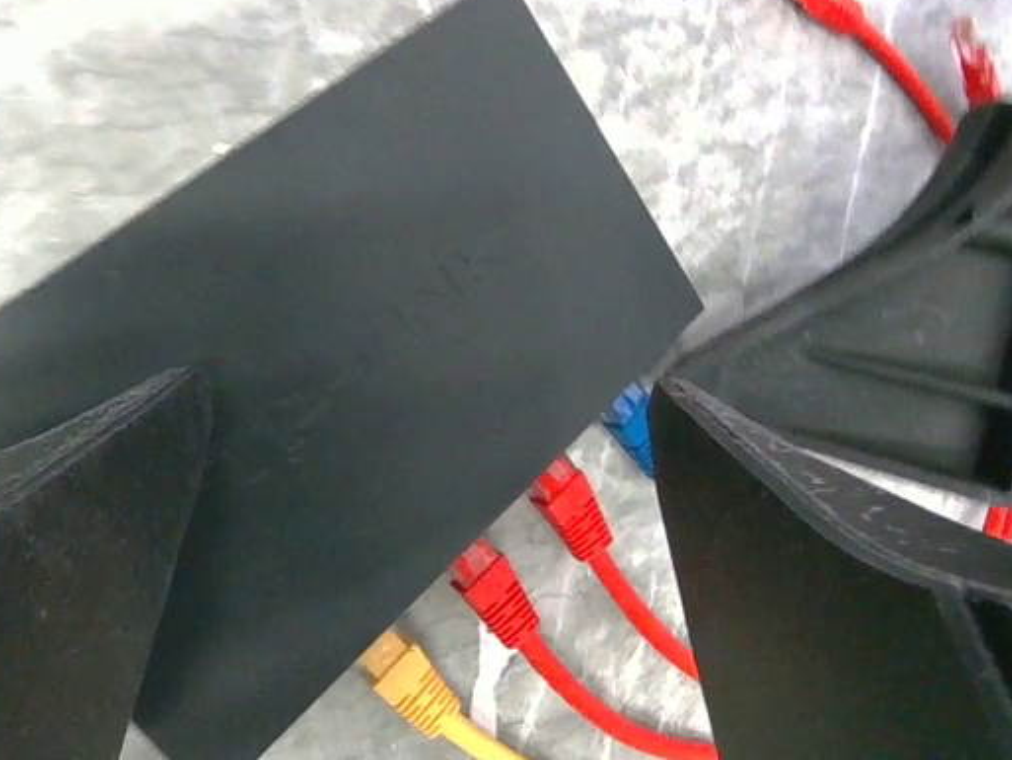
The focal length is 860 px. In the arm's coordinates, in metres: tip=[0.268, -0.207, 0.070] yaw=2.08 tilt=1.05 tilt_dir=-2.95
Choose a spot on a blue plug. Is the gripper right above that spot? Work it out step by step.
Blue plug: pixel (626, 415)
Spot straight below the gripper: (355, 386)
Offset right in the picture ≈ 0.079 m
Offset up in the picture ≈ -0.008 m
Picture right, in the arm's axes = (cos(yaw), sin(yaw)) = (cos(2.08), sin(2.08)) = (-0.487, 0.873)
Picture up, in the arm's axes = (-sin(yaw), cos(yaw)) = (-0.873, -0.487)
Move = offset right · picture right + offset up · picture up = 0.079 · (-0.487, 0.873) + (-0.008) · (-0.873, -0.487) = (-0.031, 0.073) m
Goal = tip + move = (0.268, -0.207) + (-0.031, 0.073) = (0.237, -0.134) m
Length of the move = √((-0.031)² + 0.073²) = 0.079 m
Lined up (within 0.02 m)? 0.079 ≥ 0.02, so no
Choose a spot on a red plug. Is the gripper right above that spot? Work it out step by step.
Red plug: pixel (563, 494)
Spot straight below the gripper: (355, 386)
Offset right in the picture ≈ 0.059 m
Offset up in the picture ≈ -0.027 m
Picture right, in the arm's axes = (cos(yaw), sin(yaw)) = (cos(2.08), sin(2.08)) = (-0.487, 0.873)
Picture up, in the arm's axes = (-sin(yaw), cos(yaw)) = (-0.873, -0.487)
Move = offset right · picture right + offset up · picture up = 0.059 · (-0.487, 0.873) + (-0.027) · (-0.873, -0.487) = (-0.005, 0.065) m
Goal = tip + move = (0.268, -0.207) + (-0.005, 0.065) = (0.263, -0.142) m
Length of the move = √((-0.005)² + 0.065²) = 0.065 m
Lined up (within 0.02 m)? 0.065 ≥ 0.02, so no
